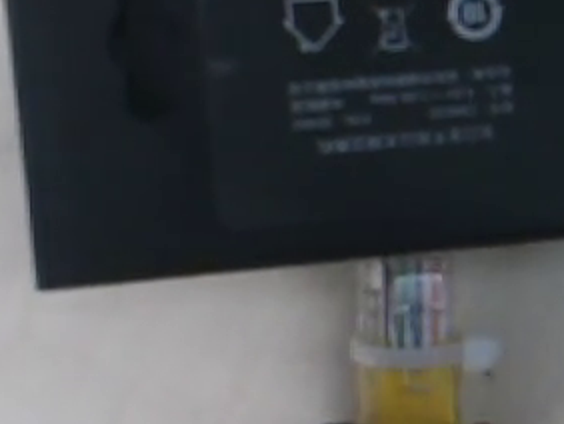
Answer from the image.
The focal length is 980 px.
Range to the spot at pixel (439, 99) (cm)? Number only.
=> 10.3
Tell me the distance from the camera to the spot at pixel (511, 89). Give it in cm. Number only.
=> 10.3
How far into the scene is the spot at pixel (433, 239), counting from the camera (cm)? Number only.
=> 10.4
